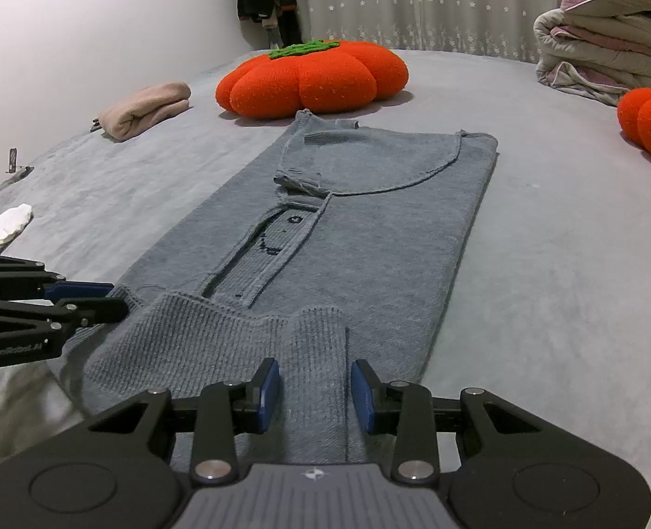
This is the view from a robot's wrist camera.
farther of the point at (209, 105) and the point at (368, 93) = the point at (209, 105)
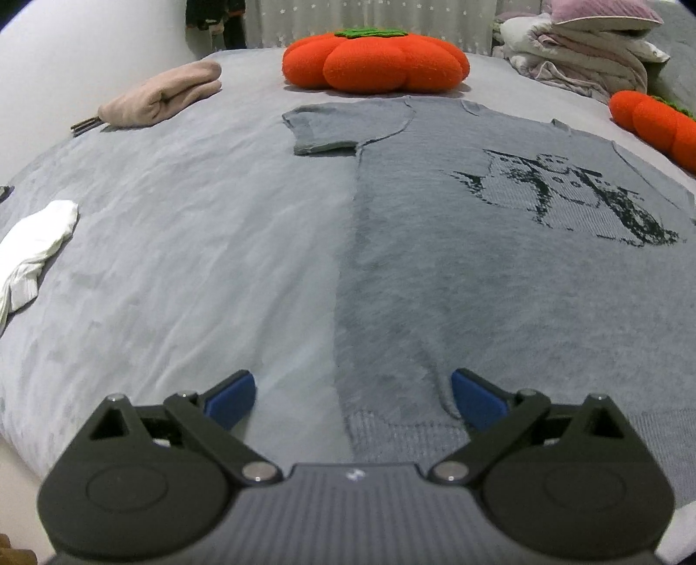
farther of the point at (486, 453) and the point at (198, 60) = the point at (198, 60)
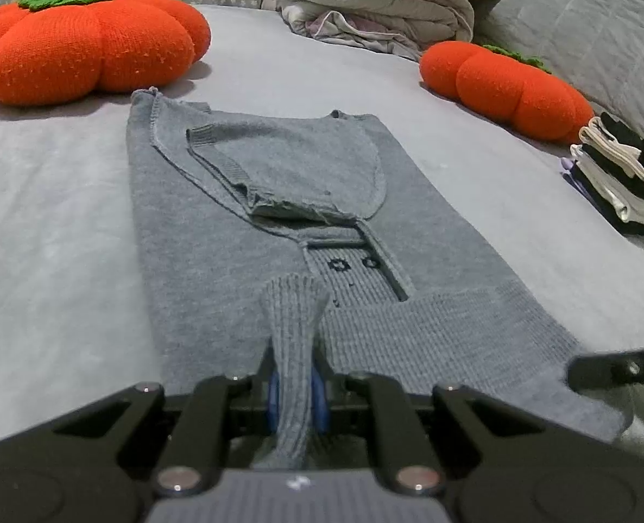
farther of the point at (95, 338) and the point at (448, 18) = the point at (448, 18)
